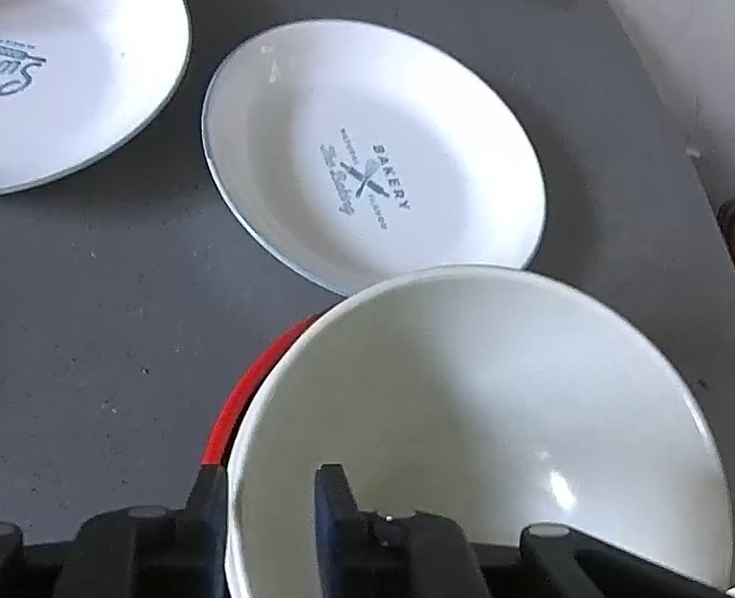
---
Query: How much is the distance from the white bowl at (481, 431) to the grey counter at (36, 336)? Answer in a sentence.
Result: It's about 7.0 in.
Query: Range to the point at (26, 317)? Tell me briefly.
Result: 10.5 in, roughly.
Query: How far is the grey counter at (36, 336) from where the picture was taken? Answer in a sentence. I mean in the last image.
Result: The depth is 10.4 in.
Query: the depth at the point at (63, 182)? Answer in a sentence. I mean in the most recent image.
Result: Its depth is about 11.8 in.
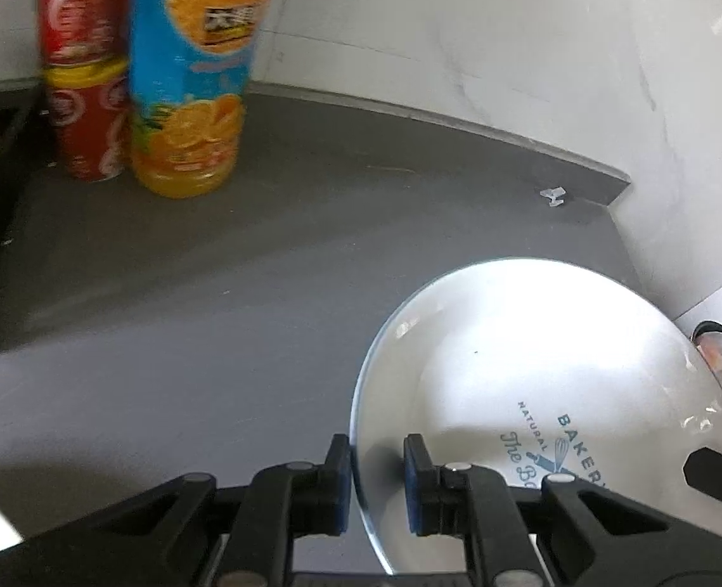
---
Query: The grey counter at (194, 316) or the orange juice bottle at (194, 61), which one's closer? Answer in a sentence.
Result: It looks like the orange juice bottle is nearer.
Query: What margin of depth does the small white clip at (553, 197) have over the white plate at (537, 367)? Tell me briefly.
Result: Close to 11.0 in.
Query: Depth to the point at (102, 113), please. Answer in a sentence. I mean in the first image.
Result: Its depth is about 12.3 in.
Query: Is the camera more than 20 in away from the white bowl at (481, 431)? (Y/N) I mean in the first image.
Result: N.
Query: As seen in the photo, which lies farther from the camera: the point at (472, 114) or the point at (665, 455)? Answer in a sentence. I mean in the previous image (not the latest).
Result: I think the point at (472, 114).
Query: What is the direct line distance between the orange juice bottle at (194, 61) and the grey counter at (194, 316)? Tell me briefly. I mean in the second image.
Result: Best guess: 6.0 in.
